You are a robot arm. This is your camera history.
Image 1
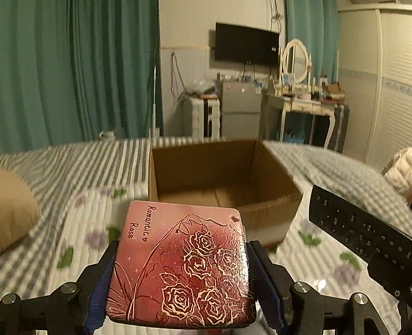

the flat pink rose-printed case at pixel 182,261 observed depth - 95mm.
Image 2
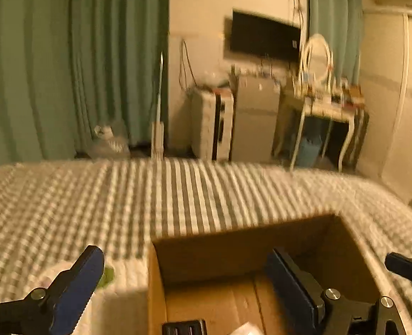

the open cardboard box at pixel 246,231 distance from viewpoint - 206mm.
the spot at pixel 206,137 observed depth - 1789mm.
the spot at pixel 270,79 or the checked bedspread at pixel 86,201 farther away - The spot at pixel 270,79.
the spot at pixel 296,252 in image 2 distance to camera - 253mm.
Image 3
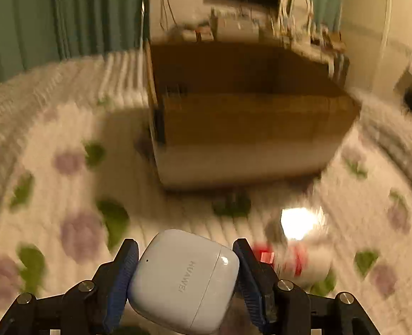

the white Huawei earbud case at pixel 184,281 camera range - 82mm.
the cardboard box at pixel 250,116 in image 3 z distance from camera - 157mm.
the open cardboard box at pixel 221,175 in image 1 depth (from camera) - 466mm.
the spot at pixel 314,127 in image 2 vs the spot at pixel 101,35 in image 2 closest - The spot at pixel 101,35 in image 2.
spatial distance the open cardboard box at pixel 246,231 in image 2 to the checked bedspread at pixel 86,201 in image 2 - 286mm.
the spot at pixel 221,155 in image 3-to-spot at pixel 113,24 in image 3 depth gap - 1463mm.
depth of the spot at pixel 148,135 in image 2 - 2135mm.
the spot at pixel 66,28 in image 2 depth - 1413mm.
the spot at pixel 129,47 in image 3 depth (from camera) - 1856mm.
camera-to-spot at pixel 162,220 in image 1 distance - 113mm.
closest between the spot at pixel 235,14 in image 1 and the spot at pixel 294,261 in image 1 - The spot at pixel 294,261 in image 1.
